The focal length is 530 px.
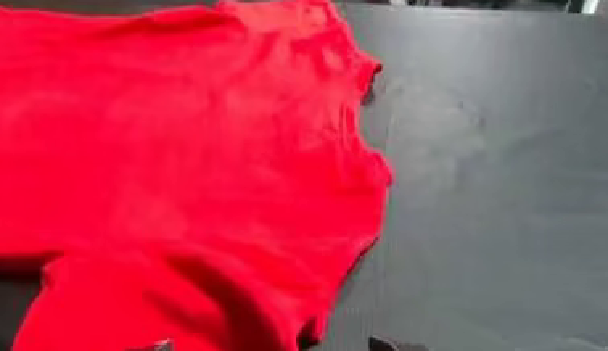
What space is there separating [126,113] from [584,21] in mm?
538

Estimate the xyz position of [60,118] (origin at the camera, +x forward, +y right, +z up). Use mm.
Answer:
(420, -199, 47)

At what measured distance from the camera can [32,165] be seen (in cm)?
36.5

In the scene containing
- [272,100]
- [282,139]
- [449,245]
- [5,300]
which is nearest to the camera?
[5,300]

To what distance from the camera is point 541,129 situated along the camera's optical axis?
451 mm

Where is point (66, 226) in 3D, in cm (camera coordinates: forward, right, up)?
(31.3, -14.7, -3.1)

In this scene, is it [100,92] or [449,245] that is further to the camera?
[100,92]

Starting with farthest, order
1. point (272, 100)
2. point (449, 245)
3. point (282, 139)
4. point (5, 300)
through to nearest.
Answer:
1. point (272, 100)
2. point (282, 139)
3. point (449, 245)
4. point (5, 300)

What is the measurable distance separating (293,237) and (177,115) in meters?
0.173

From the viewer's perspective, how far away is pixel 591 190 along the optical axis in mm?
382

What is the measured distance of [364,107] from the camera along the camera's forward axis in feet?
1.545

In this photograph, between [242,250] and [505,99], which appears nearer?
[242,250]

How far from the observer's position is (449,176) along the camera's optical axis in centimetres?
38.8

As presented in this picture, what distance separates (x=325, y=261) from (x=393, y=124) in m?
0.184

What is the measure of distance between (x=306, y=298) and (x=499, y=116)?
10.86 inches

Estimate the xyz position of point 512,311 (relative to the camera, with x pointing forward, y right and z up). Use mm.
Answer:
(285, 109, -72)

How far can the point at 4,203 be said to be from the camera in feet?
1.075

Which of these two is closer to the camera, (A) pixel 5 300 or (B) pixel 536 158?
(A) pixel 5 300

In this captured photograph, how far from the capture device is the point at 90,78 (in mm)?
487

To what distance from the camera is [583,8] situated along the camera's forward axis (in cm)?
232.1

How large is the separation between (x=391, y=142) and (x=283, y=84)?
12.4 centimetres

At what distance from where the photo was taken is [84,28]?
22.46 inches
